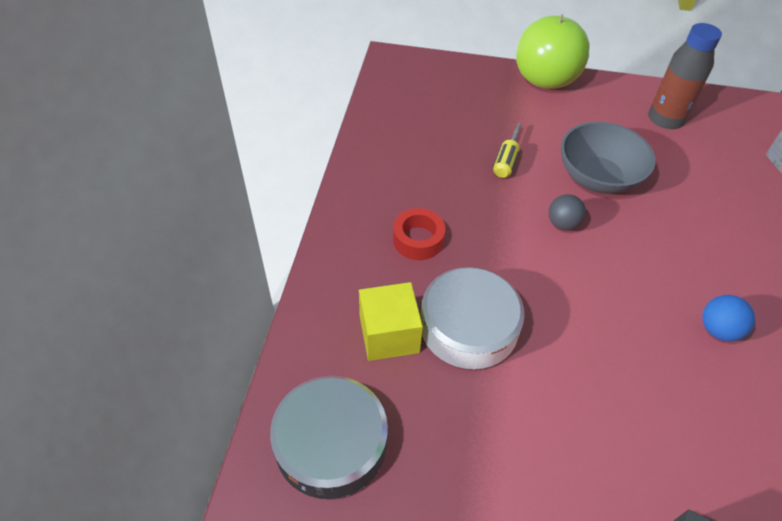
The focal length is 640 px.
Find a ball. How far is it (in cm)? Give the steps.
Location: (728, 317)
Opposite edges: (728, 295), (728, 341)
Apparent size = 341 − 295 = 46 px
Real size ≈ 3.9 cm
Distance = focal length × real size ÷ apparent size = 640 × 3.9 ÷ 46 = 54.3 cm
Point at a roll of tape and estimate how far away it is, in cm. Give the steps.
Location: (419, 221)
Opposite edges: (417, 260), (420, 208)
Apparent size = √((420 − 417)² + (260 − 208)²) = 52 px
Real size ≈ 5.2 cm
Distance = focal length × real size ÷ apparent size = 640 × 5.2 ÷ 52 = 64.0 cm
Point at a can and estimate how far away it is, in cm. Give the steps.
Location: (329, 437)
Opposite edges: (329, 376), (329, 499)
Apparent size = 499 − 376 = 123 px
Real size ≈ 8.7 cm
Distance = focal length × real size ÷ apparent size = 640 × 8.7 ÷ 123 = 45.3 cm
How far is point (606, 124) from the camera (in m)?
0.671
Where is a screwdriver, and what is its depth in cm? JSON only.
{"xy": [507, 156], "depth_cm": 65.7}
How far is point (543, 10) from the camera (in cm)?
215.7
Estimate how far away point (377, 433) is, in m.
0.458
